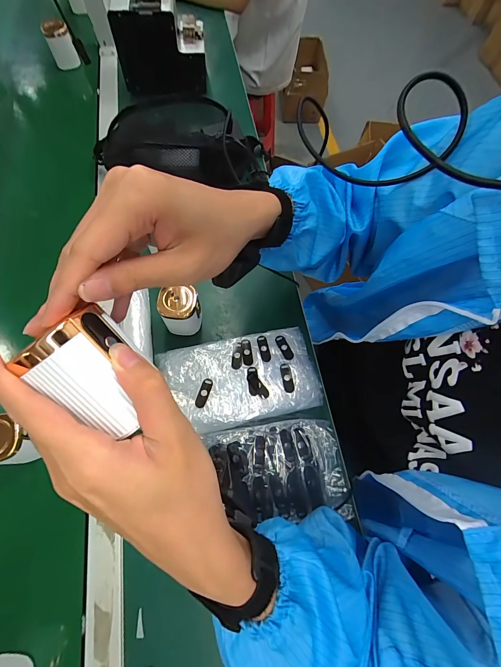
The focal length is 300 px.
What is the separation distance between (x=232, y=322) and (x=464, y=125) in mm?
359

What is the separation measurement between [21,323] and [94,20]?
2.688 ft

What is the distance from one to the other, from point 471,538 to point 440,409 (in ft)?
0.36

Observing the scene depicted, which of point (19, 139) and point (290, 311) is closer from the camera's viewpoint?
point (290, 311)

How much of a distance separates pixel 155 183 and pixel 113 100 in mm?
766

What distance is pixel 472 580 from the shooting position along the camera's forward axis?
0.22 m

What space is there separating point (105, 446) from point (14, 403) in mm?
51

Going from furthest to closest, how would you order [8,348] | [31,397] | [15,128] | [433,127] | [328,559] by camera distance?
[15,128] > [8,348] > [433,127] > [328,559] > [31,397]

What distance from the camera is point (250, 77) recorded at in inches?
43.66

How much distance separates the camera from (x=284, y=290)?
1.630 ft

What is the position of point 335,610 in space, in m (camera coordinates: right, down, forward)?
(0.061, 0.200, 0.228)

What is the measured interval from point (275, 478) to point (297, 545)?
0.16 metres

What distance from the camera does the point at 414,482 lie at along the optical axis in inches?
11.50

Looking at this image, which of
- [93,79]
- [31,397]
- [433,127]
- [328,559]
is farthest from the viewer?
[93,79]

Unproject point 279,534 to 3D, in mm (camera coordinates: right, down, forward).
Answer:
(23, 166, 258)

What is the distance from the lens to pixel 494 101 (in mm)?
248

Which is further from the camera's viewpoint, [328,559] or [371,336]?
[371,336]

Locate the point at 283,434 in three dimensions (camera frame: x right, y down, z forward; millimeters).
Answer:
(43, 136, 418)

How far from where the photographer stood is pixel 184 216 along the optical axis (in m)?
0.17

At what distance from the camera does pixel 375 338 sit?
0.35 metres

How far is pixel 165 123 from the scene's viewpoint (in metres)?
0.64

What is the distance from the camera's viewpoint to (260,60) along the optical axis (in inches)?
41.34

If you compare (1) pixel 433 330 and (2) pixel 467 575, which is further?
(1) pixel 433 330
